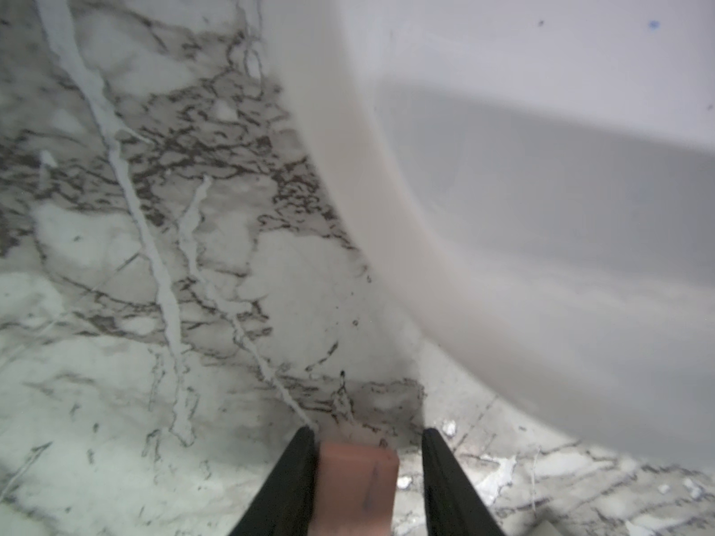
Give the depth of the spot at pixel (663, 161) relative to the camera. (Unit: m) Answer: 0.074 metres, roughly.
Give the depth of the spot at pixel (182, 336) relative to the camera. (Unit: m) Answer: 0.080 metres, roughly.
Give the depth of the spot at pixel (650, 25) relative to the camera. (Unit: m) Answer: 0.068 metres, roughly.
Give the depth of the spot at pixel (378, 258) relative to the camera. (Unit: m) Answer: 0.079 metres, roughly.
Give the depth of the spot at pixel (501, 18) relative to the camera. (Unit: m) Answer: 0.068 metres, roughly.
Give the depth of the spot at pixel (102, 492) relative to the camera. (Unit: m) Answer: 0.085 metres, roughly.
